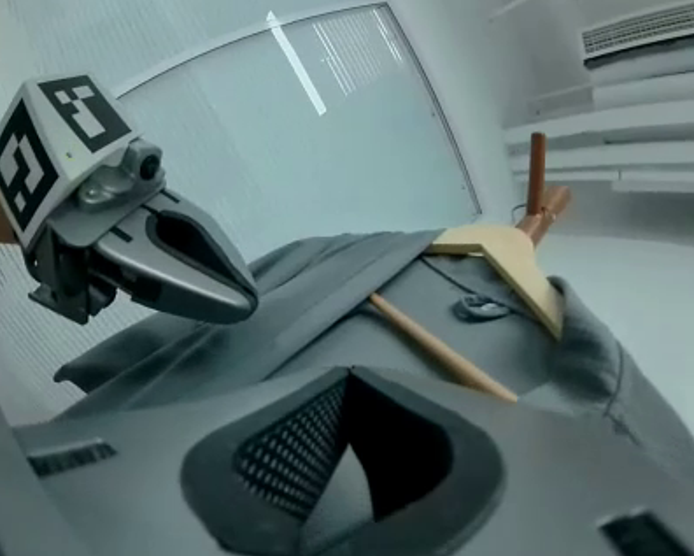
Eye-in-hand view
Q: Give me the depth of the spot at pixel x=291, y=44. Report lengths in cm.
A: approximately 58.3 cm
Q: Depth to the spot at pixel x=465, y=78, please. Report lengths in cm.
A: approximately 81.8 cm
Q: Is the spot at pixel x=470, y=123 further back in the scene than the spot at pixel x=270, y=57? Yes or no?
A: yes
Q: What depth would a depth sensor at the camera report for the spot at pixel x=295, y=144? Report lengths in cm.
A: approximately 69.8 cm
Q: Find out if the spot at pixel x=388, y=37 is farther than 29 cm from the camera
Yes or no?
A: yes
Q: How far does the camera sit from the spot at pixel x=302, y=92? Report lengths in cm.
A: approximately 64.7 cm
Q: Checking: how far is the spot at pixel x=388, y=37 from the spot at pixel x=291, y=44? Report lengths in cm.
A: approximately 33.6 cm
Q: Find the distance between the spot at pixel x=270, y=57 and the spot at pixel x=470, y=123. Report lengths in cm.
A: approximately 80.6 cm
